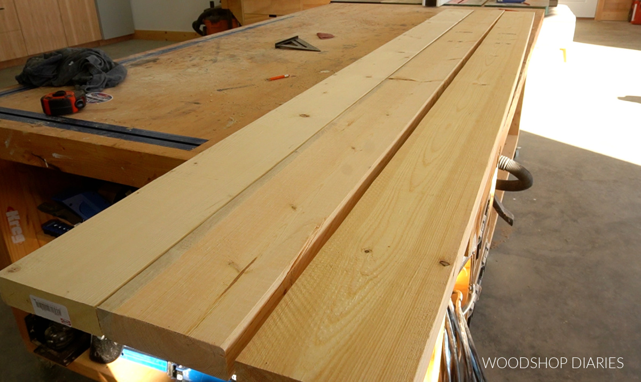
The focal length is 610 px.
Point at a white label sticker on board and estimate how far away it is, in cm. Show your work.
Pixel: (51, 311)
Opposite edges: (29, 296), (70, 320)
Apparent size = √((70 − 29)² + (320 − 296)²) = 48 px
Real size ≈ 8.4 cm
Distance = focal length × real size ÷ apparent size = 610 × 8.4 ÷ 48 = 106.8 cm
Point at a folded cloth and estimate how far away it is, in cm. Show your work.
Pixel: (73, 70)
Opposite edges: (15, 76), (125, 70)
Apparent size = √((125 − 15)² + (76 − 70)²) = 110 px
Real size ≈ 35.2 cm
Distance = focal length × real size ÷ apparent size = 610 × 35.2 ÷ 110 = 195.2 cm
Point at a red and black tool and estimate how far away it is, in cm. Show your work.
Pixel: (63, 102)
Opposite edges: (42, 105), (86, 99)
Apparent size = √((86 − 42)² + (105 − 99)²) = 44 px
Real size ≈ 12.3 cm
Distance = focal length × real size ÷ apparent size = 610 × 12.3 ÷ 44 = 170.5 cm
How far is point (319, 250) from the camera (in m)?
1.156
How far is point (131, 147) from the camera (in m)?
1.552
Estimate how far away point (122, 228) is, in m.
1.177
